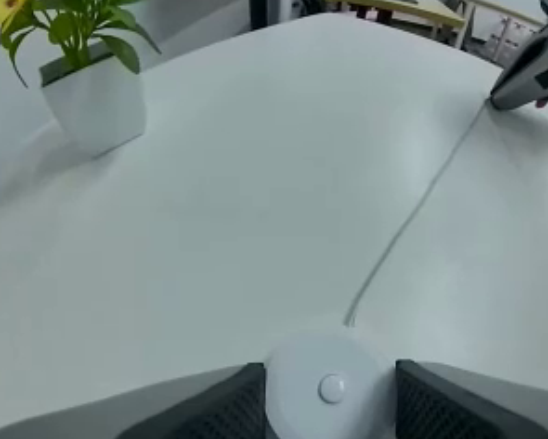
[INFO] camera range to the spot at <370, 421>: 8.0cm
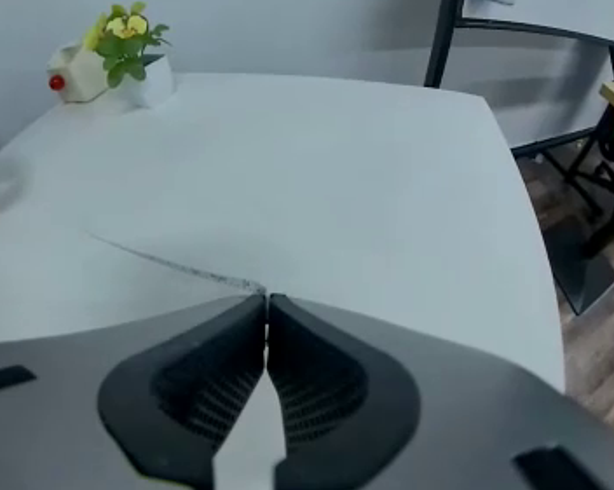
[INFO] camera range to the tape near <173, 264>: 20.1cm
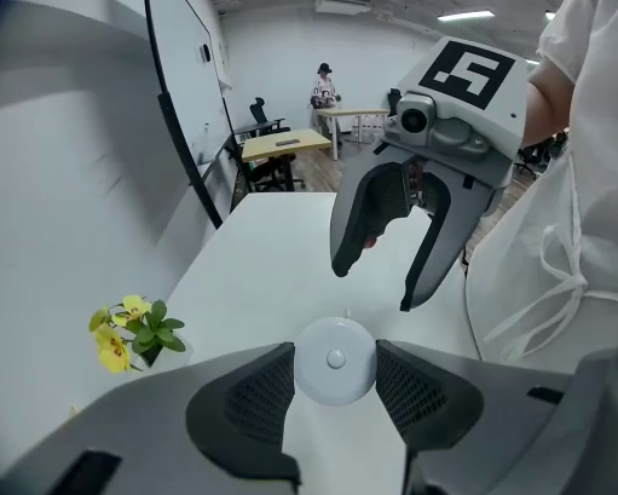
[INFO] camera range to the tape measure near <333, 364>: 8.6cm
